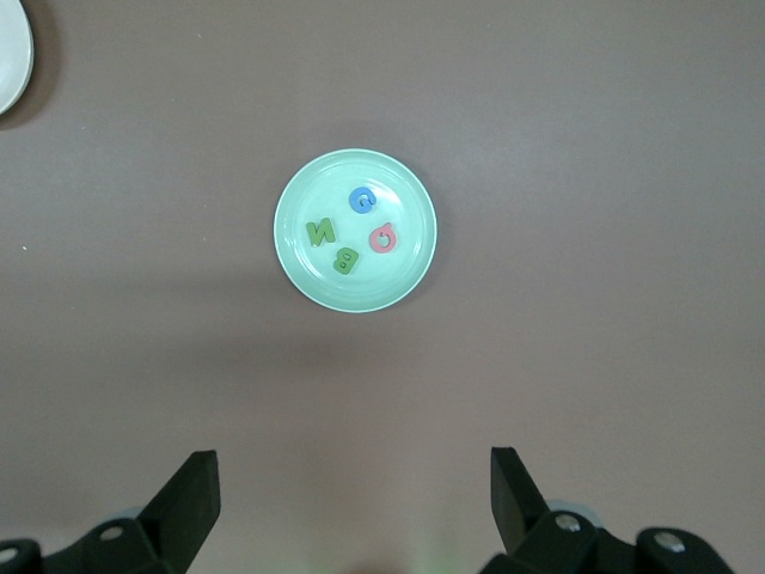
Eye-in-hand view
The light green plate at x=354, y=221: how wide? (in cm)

19.7

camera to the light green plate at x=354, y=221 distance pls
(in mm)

581

